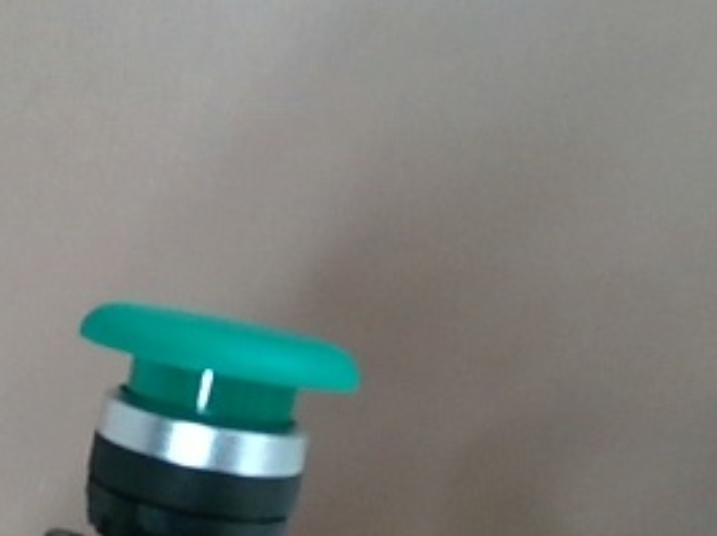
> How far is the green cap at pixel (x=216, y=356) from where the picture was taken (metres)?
0.137 m.
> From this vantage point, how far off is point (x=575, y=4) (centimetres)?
40.1 cm.
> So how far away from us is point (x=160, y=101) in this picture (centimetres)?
40.3 cm.
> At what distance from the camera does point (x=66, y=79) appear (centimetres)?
40.0 cm.
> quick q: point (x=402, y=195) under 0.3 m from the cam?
No.
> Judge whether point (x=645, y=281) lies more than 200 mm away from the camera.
Yes.
